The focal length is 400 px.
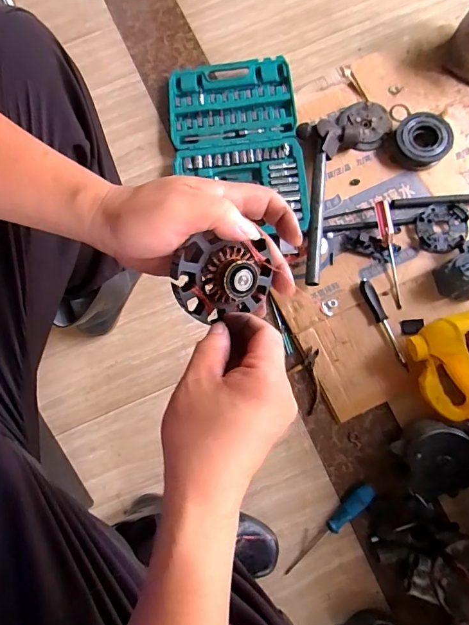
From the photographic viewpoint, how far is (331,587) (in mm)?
660

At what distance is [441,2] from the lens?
93.9cm

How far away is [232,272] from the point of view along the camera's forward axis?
268mm

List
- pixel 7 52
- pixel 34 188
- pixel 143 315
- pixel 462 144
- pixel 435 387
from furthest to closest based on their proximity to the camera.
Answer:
pixel 462 144
pixel 143 315
pixel 435 387
pixel 7 52
pixel 34 188

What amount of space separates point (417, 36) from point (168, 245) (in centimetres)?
96.1

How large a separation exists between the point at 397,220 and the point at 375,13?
519 mm

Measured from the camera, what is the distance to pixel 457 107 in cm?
86.0

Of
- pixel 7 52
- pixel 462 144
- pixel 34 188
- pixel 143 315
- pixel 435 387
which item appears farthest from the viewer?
pixel 462 144

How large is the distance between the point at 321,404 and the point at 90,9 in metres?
1.02

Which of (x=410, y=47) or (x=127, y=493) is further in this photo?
(x=410, y=47)

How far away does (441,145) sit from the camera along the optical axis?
0.79m

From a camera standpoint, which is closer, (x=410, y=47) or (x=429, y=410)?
(x=429, y=410)

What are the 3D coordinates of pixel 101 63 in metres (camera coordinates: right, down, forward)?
(-0.310, -0.571, 0.880)

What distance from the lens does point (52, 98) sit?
1.104 feet

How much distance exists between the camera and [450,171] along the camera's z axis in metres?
0.82

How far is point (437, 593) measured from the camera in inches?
24.39

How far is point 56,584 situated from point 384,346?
1.986ft

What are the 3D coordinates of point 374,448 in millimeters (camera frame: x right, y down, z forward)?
(235, 235, 708)

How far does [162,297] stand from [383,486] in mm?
512

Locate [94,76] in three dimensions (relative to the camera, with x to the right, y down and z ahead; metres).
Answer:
(-0.326, -0.540, 0.875)

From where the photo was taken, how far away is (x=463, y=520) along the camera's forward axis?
68.8 cm

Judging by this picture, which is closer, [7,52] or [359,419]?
[7,52]

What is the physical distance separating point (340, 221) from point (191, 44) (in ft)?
1.75
